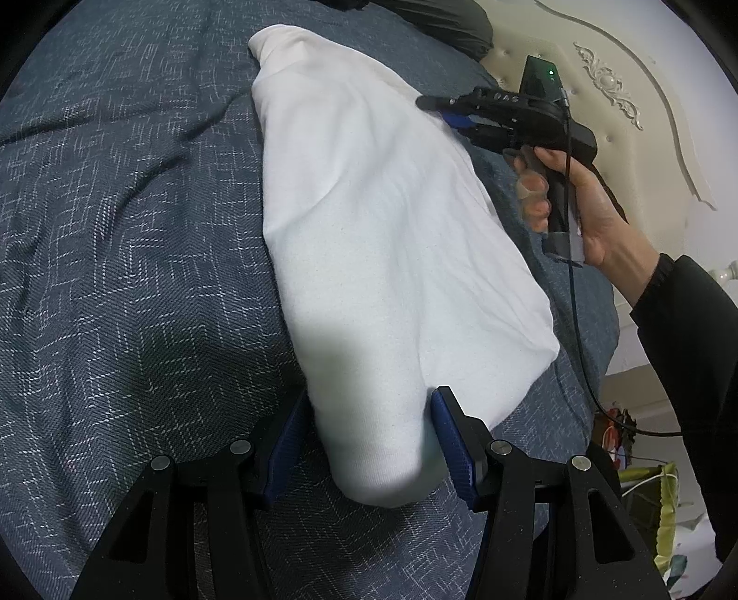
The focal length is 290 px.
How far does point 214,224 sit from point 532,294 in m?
0.246

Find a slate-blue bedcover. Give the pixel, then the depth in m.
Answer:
(135, 276), 0.087 m

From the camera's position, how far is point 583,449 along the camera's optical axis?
0.226 m

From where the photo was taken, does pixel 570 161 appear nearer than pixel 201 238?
No

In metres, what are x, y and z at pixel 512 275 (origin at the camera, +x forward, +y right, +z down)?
(0.221, 0.124, -0.022)

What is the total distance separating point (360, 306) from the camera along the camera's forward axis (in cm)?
12.2

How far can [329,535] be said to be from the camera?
88mm

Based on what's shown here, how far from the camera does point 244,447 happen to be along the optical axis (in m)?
0.071

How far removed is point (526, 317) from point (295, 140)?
21.3 centimetres

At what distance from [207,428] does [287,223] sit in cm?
9.6

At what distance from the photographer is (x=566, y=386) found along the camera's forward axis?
252mm

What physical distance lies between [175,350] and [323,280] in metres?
0.069

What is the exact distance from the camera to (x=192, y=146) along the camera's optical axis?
0.386 feet

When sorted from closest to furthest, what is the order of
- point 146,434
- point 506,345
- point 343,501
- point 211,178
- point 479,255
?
point 146,434
point 343,501
point 211,178
point 506,345
point 479,255

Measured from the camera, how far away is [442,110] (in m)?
0.238

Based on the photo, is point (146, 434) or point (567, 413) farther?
point (567, 413)

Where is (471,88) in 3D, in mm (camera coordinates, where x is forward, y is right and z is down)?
(553, 264, -556)

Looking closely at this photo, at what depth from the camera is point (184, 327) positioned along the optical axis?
95 millimetres
